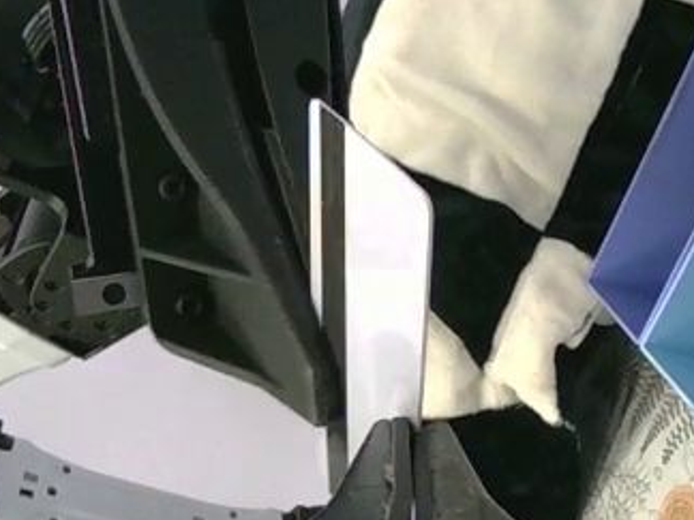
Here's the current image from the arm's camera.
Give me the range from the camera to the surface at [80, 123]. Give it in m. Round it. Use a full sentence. The surface at [80, 123] is at a depth of 0.24 m.
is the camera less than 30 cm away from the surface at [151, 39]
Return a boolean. true
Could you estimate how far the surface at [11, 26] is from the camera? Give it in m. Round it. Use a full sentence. From the lens, the surface at [11, 26] is about 0.29 m away.
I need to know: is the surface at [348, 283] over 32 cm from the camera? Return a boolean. false
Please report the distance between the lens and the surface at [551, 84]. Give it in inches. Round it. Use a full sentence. Measured from the camera, the surface at [551, 84] is 19 in away.
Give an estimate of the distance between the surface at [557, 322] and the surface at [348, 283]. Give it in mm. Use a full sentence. The straight-line distance between the surface at [557, 322] and the surface at [348, 283] is 325 mm.
